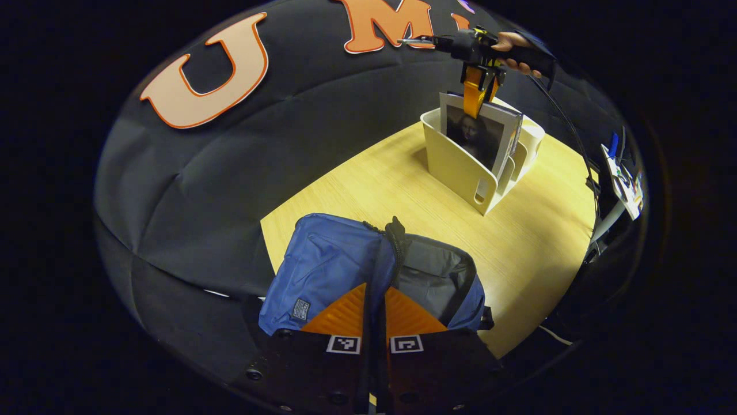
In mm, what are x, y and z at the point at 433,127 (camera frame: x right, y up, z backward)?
(157, 229, -377)

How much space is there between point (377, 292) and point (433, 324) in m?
0.052

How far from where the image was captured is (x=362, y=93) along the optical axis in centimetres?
39.5

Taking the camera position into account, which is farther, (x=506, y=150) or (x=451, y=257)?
(x=451, y=257)

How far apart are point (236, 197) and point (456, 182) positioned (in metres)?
0.599

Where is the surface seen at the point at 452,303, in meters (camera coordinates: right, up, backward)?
(0.155, -0.190, -0.271)

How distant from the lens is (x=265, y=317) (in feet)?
0.781

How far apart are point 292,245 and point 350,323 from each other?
0.278 m

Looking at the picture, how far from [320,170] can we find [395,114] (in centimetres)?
32.2

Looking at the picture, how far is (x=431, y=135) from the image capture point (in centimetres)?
36.0

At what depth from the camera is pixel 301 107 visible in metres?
0.352

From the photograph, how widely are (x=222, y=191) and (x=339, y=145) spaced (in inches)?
14.99

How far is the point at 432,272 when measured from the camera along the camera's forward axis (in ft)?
1.000

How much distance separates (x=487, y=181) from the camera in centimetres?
29.5

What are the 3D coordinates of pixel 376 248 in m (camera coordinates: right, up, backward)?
(0.015, -0.072, -0.310)

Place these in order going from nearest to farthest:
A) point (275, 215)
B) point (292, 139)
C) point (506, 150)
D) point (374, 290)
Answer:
1. point (374, 290)
2. point (506, 150)
3. point (292, 139)
4. point (275, 215)

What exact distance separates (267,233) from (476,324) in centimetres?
61.3

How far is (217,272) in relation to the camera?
0.414 meters

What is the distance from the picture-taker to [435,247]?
1.045 feet

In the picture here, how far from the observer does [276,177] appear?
1.580 ft

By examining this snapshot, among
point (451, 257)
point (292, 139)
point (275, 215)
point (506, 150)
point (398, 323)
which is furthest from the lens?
point (275, 215)

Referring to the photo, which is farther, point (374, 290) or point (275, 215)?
point (275, 215)
